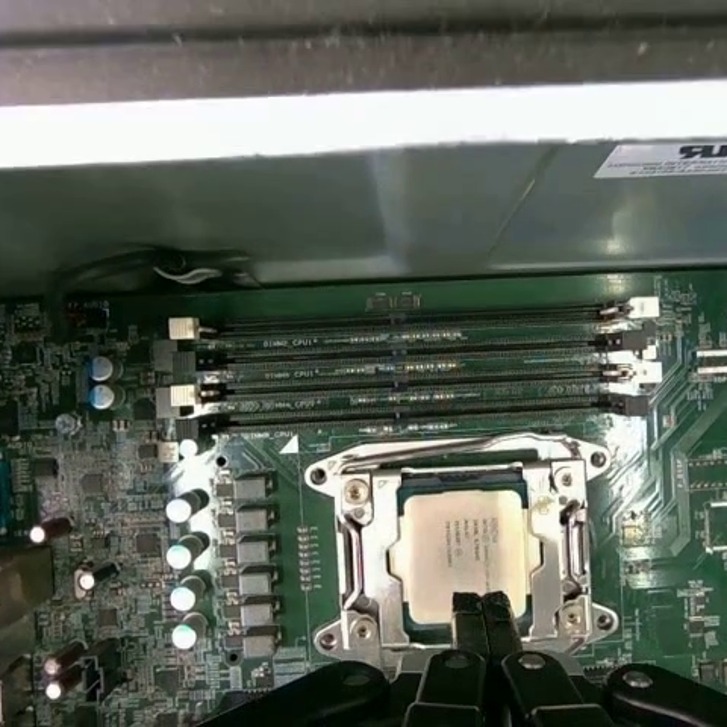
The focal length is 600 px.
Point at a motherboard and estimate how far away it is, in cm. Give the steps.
Pixel: (261, 480)
Edges: (414, 283), (414, 648)
Size in pixels = 648 - 283 = 365 px
Physical size ≈ 12.1 cm
Distance = focal length · physical size / size in pixels = 600 · 12.1 / 365 = 19.9 cm
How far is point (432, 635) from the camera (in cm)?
19.7
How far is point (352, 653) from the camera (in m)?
0.199
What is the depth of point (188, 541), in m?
0.194
